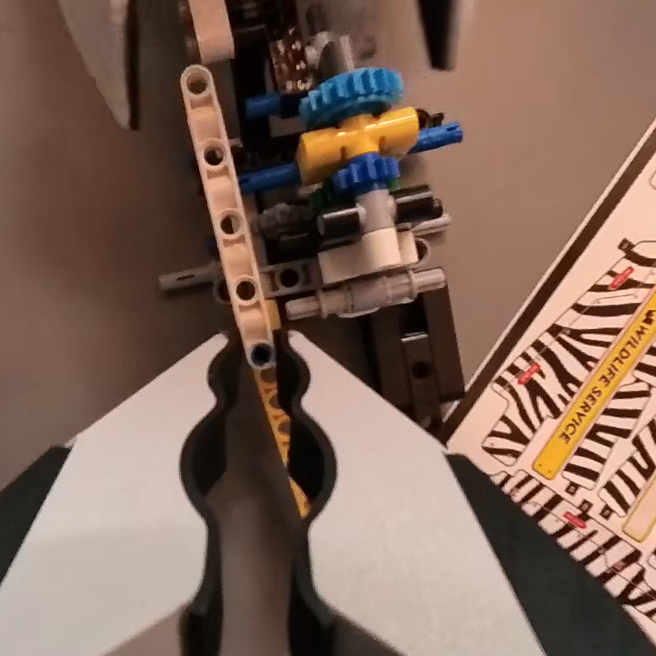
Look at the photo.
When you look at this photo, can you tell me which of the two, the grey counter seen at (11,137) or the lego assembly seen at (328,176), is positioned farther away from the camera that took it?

The grey counter

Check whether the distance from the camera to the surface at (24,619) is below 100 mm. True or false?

True

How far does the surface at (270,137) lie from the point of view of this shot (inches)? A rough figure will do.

Approximately 6 in

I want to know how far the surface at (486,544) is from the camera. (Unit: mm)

Approximately 79 mm

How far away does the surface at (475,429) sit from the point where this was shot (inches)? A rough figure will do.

Approximately 8 in

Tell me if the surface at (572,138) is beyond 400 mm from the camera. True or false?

False

